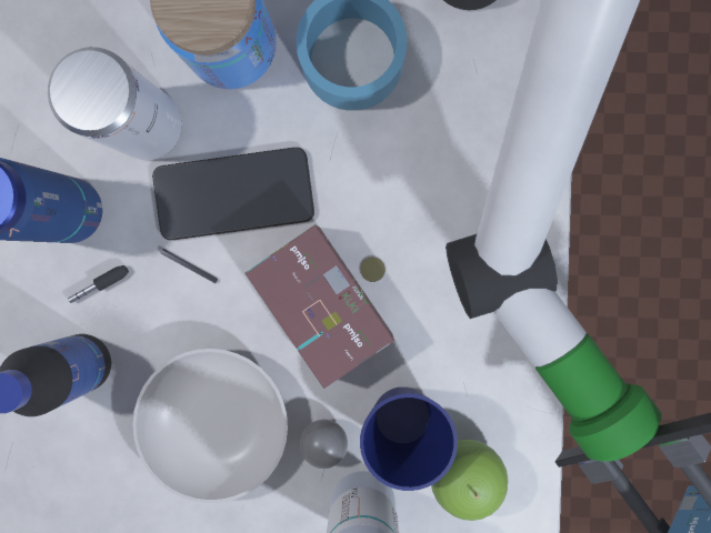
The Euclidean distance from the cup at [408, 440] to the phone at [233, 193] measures 277 millimeters.
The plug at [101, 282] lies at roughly 567 millimeters from the camera.
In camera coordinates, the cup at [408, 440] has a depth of 573 millimeters.
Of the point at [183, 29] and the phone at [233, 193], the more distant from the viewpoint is the phone at [233, 193].
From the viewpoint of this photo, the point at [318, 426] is 546 millimeters away.
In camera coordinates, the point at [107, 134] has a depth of 461 millimeters.
